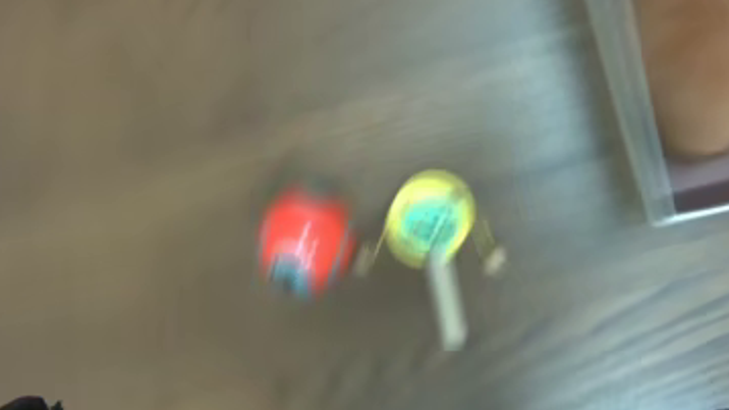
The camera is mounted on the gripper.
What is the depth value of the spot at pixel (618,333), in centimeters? 39.6 centimeters
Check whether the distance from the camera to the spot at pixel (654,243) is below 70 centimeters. Yep
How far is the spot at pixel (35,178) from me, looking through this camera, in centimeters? 46.9 centimeters
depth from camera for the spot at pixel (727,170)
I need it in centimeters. 37.0 centimeters
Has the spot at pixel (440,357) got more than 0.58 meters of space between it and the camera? Nope
